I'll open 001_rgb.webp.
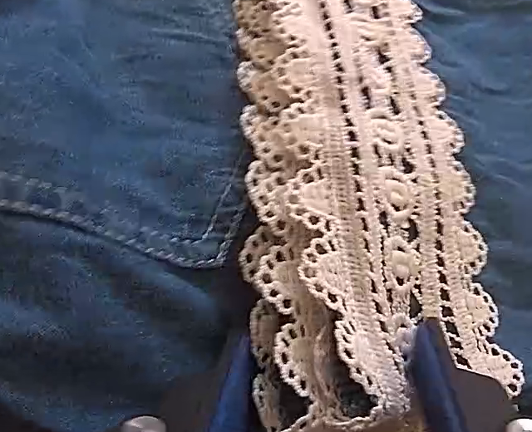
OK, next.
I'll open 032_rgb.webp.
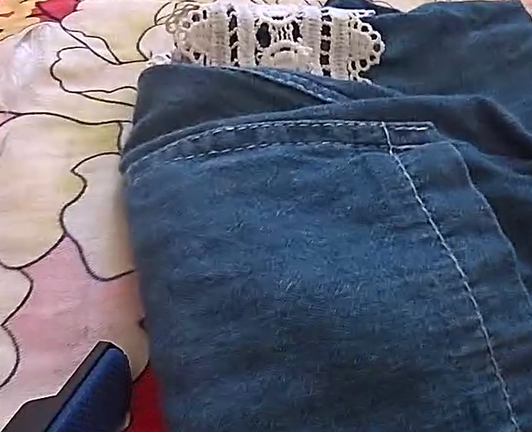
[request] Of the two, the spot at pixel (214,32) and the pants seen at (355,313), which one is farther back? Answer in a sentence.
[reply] Measured from the camera, the farther of the spot at pixel (214,32) and the pants seen at (355,313) is the spot at pixel (214,32).
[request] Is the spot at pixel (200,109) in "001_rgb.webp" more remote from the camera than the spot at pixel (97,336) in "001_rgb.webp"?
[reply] yes
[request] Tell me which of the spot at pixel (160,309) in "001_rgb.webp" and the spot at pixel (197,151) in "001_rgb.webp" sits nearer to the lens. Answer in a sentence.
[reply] Of the spot at pixel (160,309) in "001_rgb.webp" and the spot at pixel (197,151) in "001_rgb.webp", nearest the camera position is the spot at pixel (160,309) in "001_rgb.webp".
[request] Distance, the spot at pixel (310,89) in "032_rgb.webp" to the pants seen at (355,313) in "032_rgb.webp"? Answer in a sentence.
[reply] The spot at pixel (310,89) in "032_rgb.webp" and the pants seen at (355,313) in "032_rgb.webp" are 2.7 inches apart.
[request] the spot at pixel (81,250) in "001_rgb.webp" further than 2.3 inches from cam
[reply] yes
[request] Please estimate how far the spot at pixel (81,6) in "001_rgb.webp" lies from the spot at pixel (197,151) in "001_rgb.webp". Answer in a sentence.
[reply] The actual distance between the spot at pixel (81,6) in "001_rgb.webp" and the spot at pixel (197,151) in "001_rgb.webp" is close to 2.1 inches.
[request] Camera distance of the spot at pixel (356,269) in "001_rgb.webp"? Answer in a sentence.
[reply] The distance from the camera to the spot at pixel (356,269) in "001_rgb.webp" is 4.6 inches.
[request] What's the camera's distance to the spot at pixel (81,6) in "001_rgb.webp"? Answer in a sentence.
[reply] The spot at pixel (81,6) in "001_rgb.webp" has a depth from the camera of 5.0 inches.
